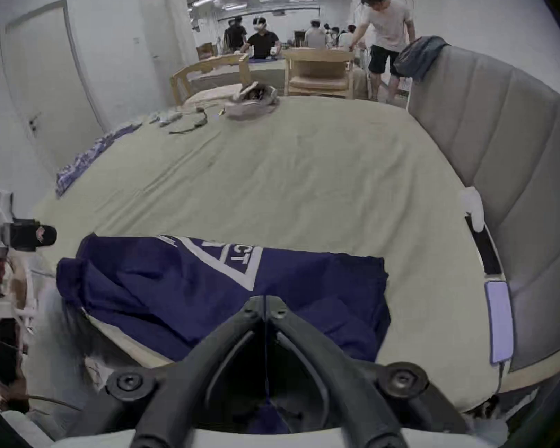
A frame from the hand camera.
Query: which one closer to camera, the point at 159,102 or the point at 204,119?
Result: the point at 204,119
Query: which one closer to camera, the point at 184,147 or the point at 355,235?
Result: the point at 355,235
Query: which one closer to camera, the point at 94,172 or the point at 294,53?
Result: the point at 94,172
Query: what depth is the point at 212,62 at
Give it in centimetres.
Result: 120.3 centimeters
